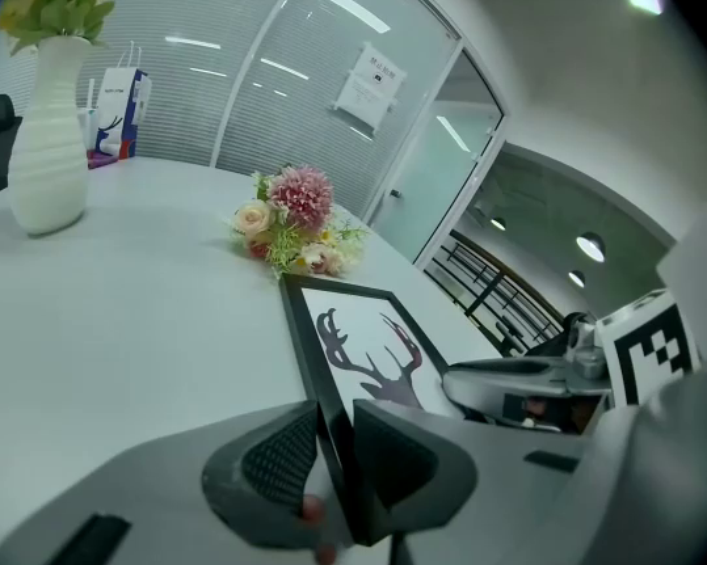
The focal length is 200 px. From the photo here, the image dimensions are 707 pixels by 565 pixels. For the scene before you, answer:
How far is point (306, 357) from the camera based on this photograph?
0.12m

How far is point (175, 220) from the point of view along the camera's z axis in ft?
0.63

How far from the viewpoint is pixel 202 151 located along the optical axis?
795mm

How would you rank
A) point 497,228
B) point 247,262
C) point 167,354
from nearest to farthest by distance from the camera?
point 167,354 → point 247,262 → point 497,228

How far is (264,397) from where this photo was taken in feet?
0.31

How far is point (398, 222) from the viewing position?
2390mm

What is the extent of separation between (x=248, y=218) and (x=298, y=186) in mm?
60

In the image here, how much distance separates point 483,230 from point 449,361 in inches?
265.92

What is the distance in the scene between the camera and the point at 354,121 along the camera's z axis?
1.08 metres

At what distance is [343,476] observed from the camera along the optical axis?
0.08 m

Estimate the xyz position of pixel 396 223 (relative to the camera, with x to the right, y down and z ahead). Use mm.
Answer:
(537, -731, 2406)

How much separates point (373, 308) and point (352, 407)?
0.326 ft

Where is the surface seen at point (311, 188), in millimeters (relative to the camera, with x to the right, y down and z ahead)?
(-38, -90, 176)

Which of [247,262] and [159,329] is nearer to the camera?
[159,329]

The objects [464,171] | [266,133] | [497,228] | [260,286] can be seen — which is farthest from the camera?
[497,228]

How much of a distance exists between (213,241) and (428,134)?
2.68m

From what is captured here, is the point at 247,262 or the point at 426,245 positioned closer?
the point at 247,262

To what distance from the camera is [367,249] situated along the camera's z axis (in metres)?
0.44

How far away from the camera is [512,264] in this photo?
4916 millimetres

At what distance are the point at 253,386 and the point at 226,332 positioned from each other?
44 mm

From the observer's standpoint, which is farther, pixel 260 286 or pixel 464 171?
pixel 464 171

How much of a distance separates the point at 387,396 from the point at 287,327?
9.2 cm

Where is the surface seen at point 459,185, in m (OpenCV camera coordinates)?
(1.087, -0.995, 1.827)
